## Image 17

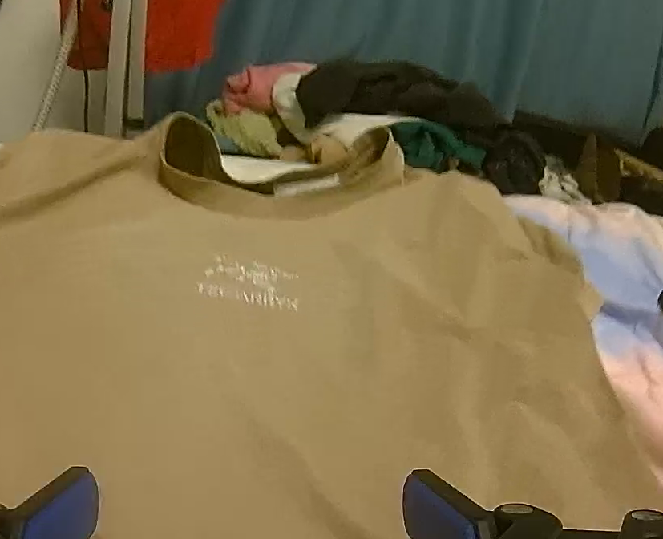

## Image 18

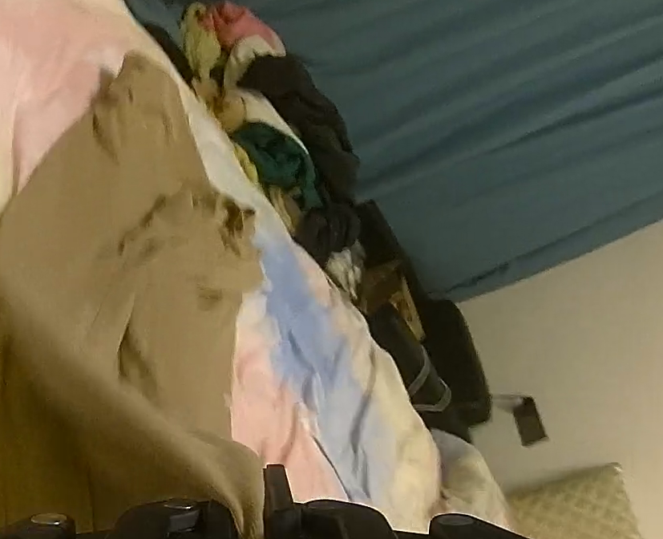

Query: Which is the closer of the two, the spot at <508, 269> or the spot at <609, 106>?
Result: The spot at <609, 106>
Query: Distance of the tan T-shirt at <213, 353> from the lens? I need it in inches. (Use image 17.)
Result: 11.6 inches
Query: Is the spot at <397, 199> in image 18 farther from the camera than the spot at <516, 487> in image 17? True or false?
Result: True
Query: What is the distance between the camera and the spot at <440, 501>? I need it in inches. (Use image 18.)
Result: 47.7 inches
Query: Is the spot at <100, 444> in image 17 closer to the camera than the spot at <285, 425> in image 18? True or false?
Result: True
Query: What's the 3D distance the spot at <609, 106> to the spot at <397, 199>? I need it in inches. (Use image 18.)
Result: 34.6 inches
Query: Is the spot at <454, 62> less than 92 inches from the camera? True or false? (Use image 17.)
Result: True
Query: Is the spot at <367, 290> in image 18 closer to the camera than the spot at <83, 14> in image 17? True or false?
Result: False
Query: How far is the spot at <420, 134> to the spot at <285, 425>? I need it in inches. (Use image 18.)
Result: 59.2 inches
